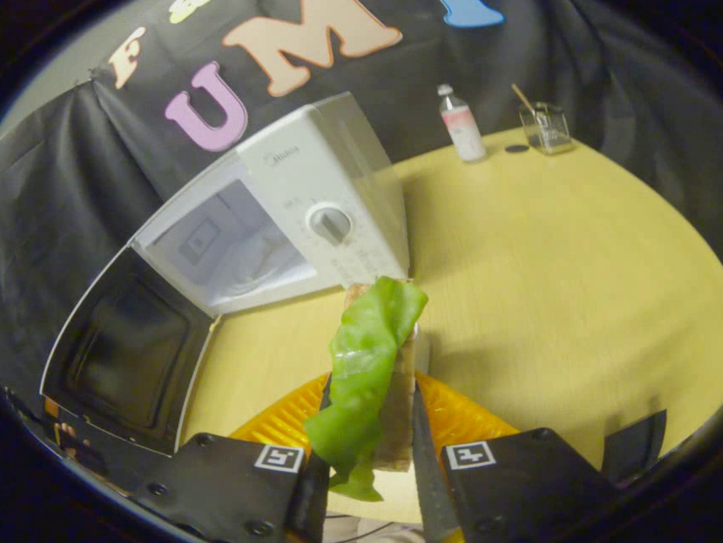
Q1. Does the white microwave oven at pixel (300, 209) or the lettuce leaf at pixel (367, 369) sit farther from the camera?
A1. The white microwave oven.

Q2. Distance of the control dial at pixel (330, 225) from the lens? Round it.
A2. 27 cm.

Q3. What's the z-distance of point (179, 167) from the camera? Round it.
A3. 70 cm.

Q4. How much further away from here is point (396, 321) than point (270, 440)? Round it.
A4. 5 cm.

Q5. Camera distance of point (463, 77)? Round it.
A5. 42 cm.

